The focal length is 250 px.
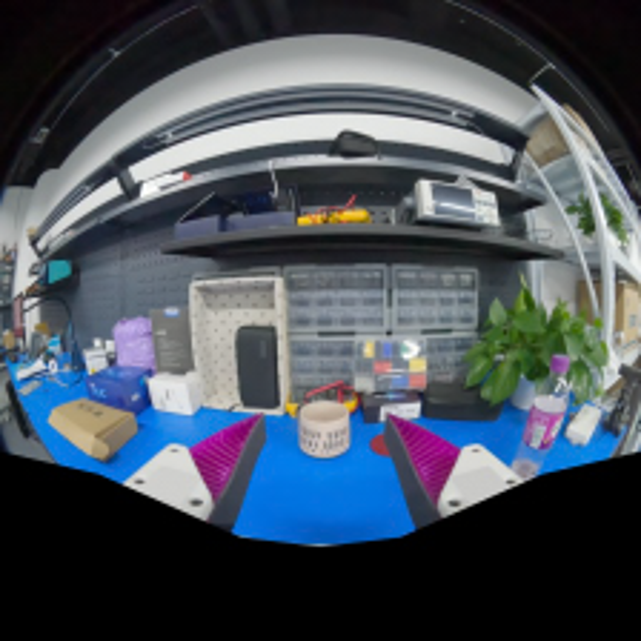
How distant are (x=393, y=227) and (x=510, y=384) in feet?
1.385

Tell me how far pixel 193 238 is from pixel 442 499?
25.24 inches

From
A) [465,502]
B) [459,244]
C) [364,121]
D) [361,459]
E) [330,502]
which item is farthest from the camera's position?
[364,121]

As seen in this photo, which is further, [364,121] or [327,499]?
[364,121]

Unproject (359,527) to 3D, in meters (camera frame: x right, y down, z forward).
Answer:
(0.052, 0.286, 0.248)

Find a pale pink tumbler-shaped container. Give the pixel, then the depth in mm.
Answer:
(324, 436), 407 mm

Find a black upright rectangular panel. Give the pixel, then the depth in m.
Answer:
(258,364), 0.598 m

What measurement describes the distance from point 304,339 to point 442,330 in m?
0.386

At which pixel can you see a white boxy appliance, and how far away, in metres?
(456, 204), 0.437 metres

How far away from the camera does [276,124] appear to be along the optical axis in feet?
2.402

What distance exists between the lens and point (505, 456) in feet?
1.073

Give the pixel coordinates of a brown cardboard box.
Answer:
[93,427]

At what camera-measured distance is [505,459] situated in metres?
0.320

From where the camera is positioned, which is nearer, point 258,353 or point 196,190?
point 258,353

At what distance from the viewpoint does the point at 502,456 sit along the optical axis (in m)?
0.332

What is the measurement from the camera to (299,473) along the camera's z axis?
0.383 meters

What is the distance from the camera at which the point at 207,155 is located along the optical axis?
0.758 meters

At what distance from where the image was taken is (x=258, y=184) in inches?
26.43

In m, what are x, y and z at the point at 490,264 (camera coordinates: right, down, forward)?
(0.632, -0.205, 0.760)

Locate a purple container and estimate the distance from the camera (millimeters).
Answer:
[135, 344], 633 millimeters

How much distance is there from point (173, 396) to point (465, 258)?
3.356 feet

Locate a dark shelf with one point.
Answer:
[344,238]

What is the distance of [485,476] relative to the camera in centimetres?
6.6
